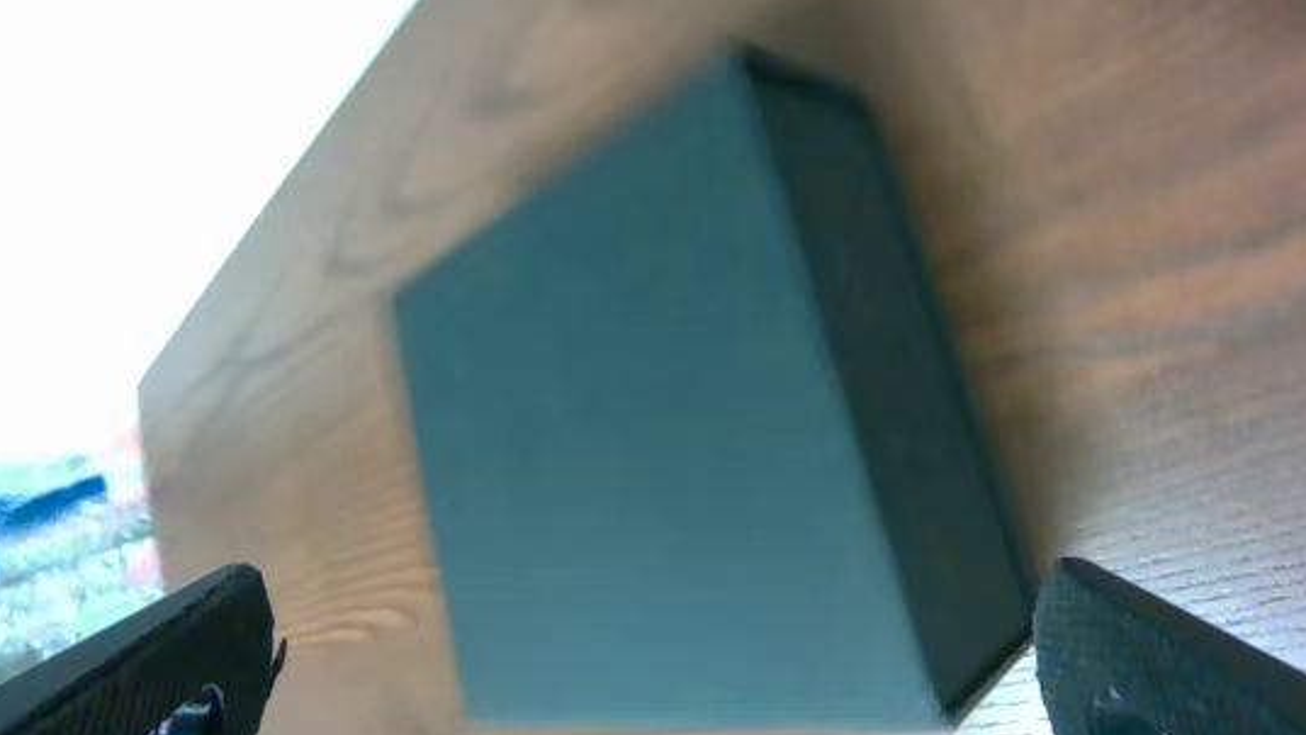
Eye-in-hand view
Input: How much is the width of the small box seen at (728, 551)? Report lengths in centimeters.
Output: 20.2 centimeters.
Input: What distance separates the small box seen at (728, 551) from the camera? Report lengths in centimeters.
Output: 21.6 centimeters.
